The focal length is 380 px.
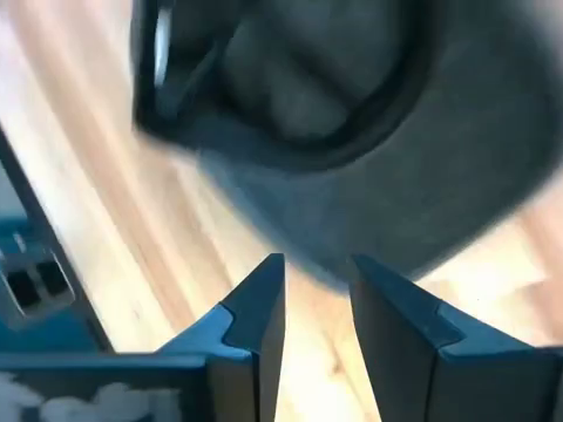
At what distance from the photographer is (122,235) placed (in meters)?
0.315

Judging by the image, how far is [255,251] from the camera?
0.270 m

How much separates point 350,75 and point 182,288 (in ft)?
0.651

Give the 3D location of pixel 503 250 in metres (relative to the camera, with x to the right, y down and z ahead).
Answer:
(0.123, 0.022, 0.208)

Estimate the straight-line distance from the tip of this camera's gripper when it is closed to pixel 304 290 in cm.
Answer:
15.4

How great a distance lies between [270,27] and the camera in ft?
0.787

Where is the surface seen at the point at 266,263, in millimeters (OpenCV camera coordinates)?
(-4, 13, 97)

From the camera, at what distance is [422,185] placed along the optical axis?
21.9 centimetres

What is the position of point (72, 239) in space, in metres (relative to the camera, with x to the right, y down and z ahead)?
(-0.185, 0.025, 0.338)

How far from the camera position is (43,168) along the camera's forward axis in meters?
0.339

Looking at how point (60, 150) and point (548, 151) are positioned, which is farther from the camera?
point (60, 150)

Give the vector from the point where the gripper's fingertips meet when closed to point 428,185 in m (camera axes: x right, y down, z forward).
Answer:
(0.072, -0.033, 0.109)

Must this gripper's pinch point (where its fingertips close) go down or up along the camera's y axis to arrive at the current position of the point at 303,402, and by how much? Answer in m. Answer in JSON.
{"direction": "down", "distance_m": 0.118}

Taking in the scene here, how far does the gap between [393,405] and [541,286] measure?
0.174 metres

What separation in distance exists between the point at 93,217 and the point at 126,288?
6.7 cm

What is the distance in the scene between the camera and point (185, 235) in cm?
29.1

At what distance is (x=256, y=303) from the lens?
0.242ft

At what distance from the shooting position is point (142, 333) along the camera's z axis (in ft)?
1.060

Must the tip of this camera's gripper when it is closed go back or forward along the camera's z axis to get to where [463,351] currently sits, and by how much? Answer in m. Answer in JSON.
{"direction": "back", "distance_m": 0.052}

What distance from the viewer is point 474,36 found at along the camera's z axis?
0.198m

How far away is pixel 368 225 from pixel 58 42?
0.288m

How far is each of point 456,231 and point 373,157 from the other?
6.4cm

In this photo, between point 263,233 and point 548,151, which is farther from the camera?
point 263,233

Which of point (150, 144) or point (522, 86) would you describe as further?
point (150, 144)

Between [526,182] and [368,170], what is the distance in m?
0.084
